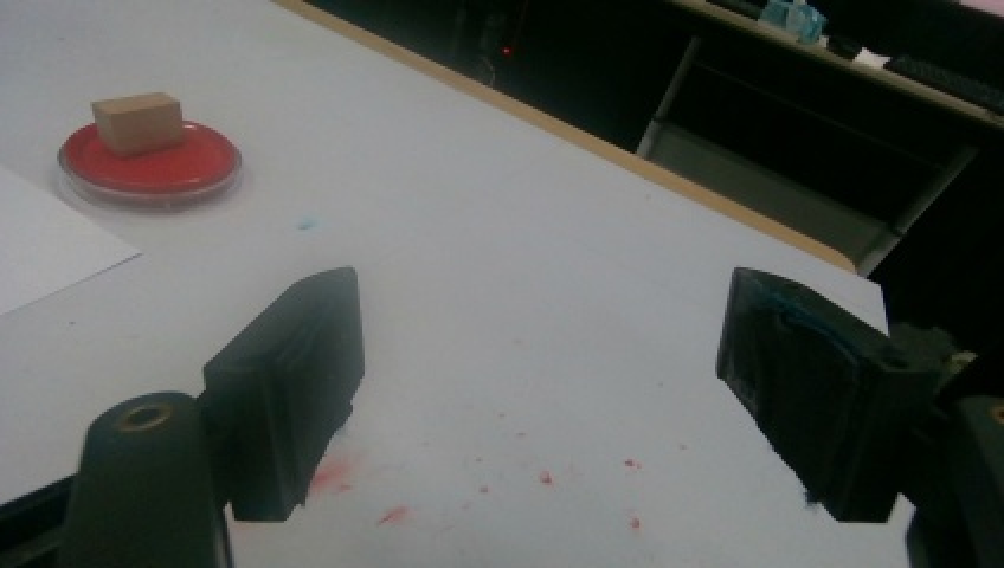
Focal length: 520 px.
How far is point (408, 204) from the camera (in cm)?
31.6
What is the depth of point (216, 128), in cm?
32.6
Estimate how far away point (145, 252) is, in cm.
22.9
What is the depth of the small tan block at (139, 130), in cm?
25.0
